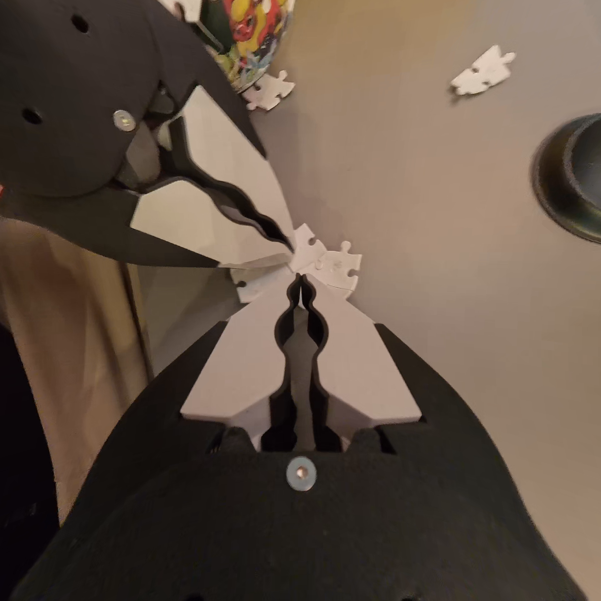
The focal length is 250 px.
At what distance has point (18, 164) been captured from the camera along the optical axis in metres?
0.07

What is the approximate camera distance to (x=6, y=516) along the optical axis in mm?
134

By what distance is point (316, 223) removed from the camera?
0.18 m

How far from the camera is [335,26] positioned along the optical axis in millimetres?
203

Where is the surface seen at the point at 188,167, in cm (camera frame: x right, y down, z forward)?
(-4.8, -5.7, 10.8)

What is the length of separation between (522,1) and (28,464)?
0.46 metres

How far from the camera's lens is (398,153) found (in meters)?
0.18

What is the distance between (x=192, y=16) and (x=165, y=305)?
157 millimetres

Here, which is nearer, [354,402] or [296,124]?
[354,402]

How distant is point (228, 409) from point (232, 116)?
0.12 meters

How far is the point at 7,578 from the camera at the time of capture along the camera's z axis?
0.13 metres

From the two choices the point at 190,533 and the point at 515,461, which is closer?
the point at 190,533

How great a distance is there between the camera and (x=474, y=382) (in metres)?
0.15

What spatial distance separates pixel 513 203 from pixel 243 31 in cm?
18.8

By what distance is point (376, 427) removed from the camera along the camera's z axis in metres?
0.06

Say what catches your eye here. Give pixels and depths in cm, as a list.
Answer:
- partly built colourful puzzle ball (257,35): 14.1 cm

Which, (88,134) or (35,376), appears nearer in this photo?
(88,134)

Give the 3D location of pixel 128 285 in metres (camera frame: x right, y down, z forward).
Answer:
(-0.129, -0.012, 0.190)
